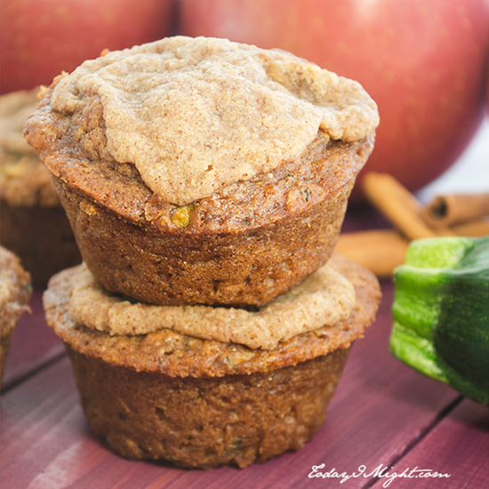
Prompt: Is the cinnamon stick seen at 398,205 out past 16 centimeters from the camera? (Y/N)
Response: Y

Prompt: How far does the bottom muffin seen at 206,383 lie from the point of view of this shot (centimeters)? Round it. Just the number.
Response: 21

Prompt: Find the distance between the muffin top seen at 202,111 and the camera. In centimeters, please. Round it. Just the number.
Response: 20

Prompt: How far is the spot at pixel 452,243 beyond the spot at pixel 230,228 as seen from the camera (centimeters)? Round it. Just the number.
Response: 6

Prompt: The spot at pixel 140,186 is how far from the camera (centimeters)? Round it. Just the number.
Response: 20

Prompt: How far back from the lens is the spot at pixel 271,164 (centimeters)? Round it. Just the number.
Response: 20

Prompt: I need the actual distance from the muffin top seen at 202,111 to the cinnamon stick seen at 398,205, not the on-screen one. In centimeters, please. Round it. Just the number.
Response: 15

